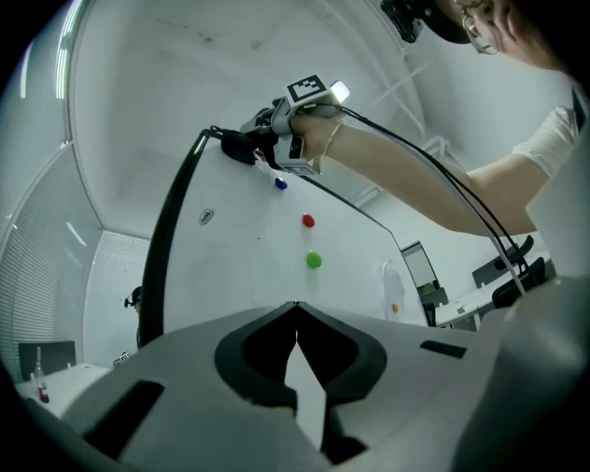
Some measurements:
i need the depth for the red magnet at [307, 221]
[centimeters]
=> 25.9 cm
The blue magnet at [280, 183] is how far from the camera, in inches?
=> 10.5 in
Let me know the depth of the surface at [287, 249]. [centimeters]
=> 19.9 cm
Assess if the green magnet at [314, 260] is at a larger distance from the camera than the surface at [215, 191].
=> Yes
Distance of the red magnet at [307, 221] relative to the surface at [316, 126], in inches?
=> 6.4 in
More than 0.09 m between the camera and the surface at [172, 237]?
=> Yes
